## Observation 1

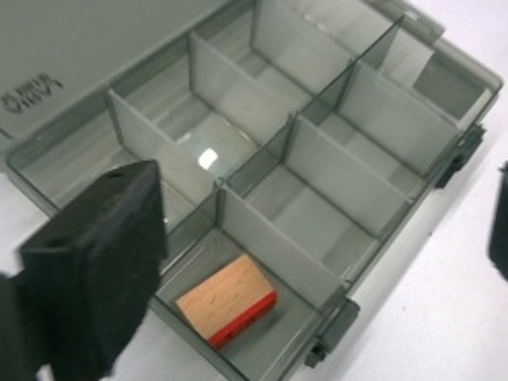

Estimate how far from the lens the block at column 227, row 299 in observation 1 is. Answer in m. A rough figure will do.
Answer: About 0.18 metres from the camera.
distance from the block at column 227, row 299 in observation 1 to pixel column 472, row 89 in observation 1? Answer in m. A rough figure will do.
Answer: Looks like 0.17 metres.
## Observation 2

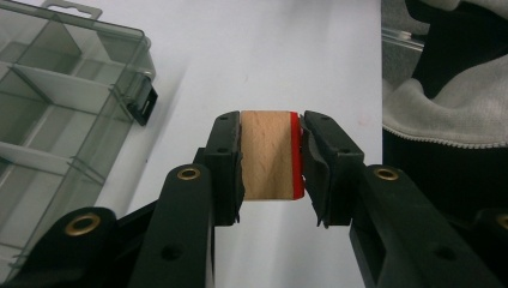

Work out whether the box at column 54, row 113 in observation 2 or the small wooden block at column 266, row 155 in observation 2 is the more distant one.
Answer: The farther one is the box.
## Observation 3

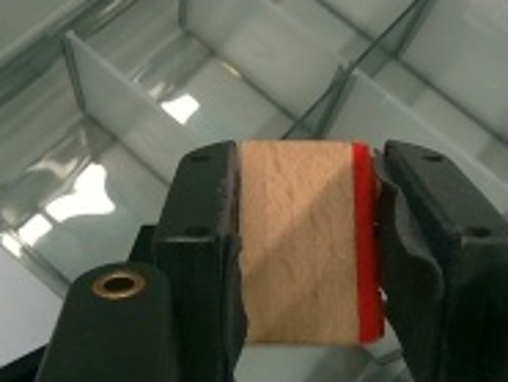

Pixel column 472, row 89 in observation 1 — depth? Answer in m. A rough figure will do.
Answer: It's about 0.23 metres away.
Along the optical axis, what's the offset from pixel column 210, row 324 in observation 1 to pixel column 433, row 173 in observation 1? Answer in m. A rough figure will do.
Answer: 0.03 metres more distance.
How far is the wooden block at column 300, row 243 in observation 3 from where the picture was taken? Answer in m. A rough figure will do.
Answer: Roughly 0.10 metres from the viewpoint.
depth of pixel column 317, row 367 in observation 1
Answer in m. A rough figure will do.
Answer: Looks like 0.19 metres.
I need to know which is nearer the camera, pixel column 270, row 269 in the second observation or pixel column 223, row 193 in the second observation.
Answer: Should be pixel column 223, row 193 in the second observation.
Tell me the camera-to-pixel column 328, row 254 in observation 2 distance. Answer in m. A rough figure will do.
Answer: About 0.17 metres.
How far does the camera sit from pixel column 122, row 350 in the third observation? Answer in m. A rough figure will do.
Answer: Its depth is about 0.06 metres.
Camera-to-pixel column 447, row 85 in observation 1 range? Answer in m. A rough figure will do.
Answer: Pixel column 447, row 85 in observation 1 sits about 0.24 metres away.
